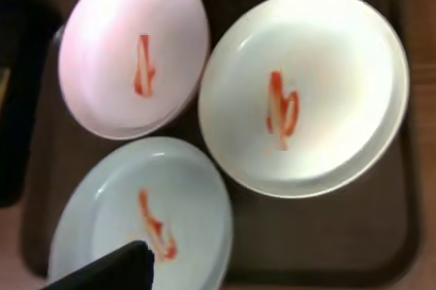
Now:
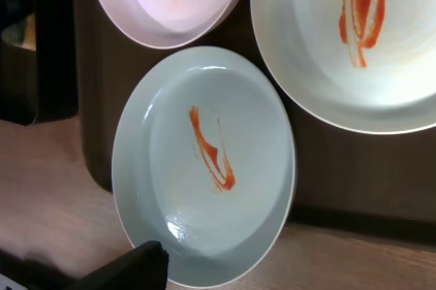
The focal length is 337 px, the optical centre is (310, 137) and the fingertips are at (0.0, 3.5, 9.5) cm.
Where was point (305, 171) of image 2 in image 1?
[240, 240]
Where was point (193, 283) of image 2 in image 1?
out of view
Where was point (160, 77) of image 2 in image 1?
[114, 164]
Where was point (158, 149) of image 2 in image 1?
[104, 225]
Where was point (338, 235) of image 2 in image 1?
out of view
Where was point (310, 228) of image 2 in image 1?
[243, 287]
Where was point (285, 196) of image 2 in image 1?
[221, 262]
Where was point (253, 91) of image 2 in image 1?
[199, 173]
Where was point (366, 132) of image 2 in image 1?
[288, 197]
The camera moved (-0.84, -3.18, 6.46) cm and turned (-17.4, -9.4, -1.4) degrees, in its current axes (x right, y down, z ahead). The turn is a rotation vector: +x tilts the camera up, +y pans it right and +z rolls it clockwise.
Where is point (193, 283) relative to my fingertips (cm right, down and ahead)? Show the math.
Same point in image 1: out of view, so can't triangulate
Depth ~ 26.2 cm
Right of the camera = (x - centre x) * depth / focal length = (193 - 310) * 26.2 / 337 = -9.1 cm
Down from the camera = (y - centre y) * depth / focal length = (283 - 137) * 26.2 / 337 = 11.4 cm
From the fingertips = (right, down, depth) - fingertips = (-9.1, 11.4, 26.2) - (0.0, 3.5, 9.5) = (-9.1, 7.9, 16.7) cm
Would the fingertips close on that exact spot? no
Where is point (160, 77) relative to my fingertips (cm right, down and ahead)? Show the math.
Same point in image 1: (114, 164)
Lens distortion: small
Corrected for the turn = (114, 164) rotated by (17.4, 9.4, 1.4) degrees = (179, 58)
Parallax in x = 179 - 160 = 19 px
Pixels from centre = 179 - 310 = -131 px
Depth = (focal length * move right - pixels from centre * move ahead) / parallax = (337 * (-0.84) - (-131) * 6.46) / 19 = (-283.08 - (-846.26)) / 19 = 563.18 / 19 = 29.6 cm
Right of the camera = (x - centre x) * depth / focal length = (160 - 310) * 29.6 / 337 = -13.2 cm
Down from the camera = (y - centre y) * depth / focal length = (77 - 137) * 29.6 / 337 = -5.3 cm
From the fingertips = (right, down, depth) - fingertips = (-13.2, -5.3, 29.6) - (0.0, 3.5, 9.5) = (-13.2, -8.8, 20.1) cm
Would the fingertips close on that exact spot? no
